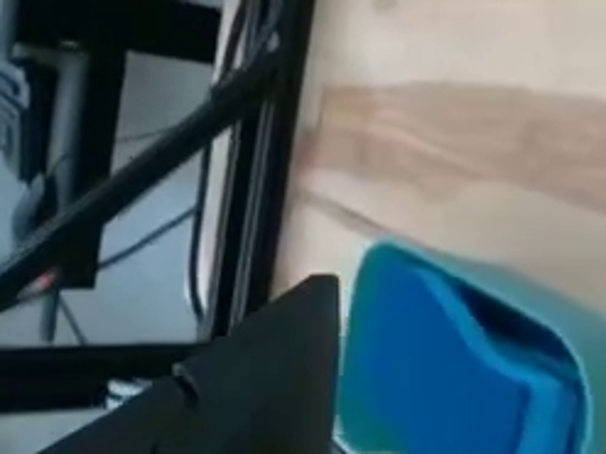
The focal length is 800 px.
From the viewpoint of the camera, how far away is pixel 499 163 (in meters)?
0.382

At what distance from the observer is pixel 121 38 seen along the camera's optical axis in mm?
996

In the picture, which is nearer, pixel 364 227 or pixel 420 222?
pixel 420 222

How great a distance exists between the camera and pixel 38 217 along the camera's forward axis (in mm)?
1000

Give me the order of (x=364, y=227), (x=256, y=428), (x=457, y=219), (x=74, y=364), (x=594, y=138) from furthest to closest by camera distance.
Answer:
(x=74, y=364), (x=364, y=227), (x=457, y=219), (x=594, y=138), (x=256, y=428)

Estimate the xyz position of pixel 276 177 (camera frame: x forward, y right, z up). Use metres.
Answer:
(0.590, -0.018, 0.036)

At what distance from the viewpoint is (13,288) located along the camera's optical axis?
20.92 inches

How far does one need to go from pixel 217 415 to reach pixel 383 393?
288 millimetres

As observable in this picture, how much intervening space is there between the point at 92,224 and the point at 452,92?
25.8 cm

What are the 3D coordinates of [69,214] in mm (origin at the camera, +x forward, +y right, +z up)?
(542, -149, 9)

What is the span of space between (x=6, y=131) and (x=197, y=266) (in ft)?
1.868

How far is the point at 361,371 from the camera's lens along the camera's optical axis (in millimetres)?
372

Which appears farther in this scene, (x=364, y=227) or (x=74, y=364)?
(x=74, y=364)

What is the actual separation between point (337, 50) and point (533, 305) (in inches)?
11.56

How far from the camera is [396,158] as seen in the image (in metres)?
0.466

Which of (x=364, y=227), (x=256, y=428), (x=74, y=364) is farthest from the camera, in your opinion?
(x=74, y=364)

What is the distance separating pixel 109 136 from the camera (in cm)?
101.2

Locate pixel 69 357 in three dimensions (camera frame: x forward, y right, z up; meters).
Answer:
(0.563, -0.153, -0.086)

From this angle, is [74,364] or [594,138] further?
[74,364]

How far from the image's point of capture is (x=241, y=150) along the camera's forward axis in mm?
616

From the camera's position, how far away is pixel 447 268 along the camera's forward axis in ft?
1.047

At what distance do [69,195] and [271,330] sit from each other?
948 millimetres
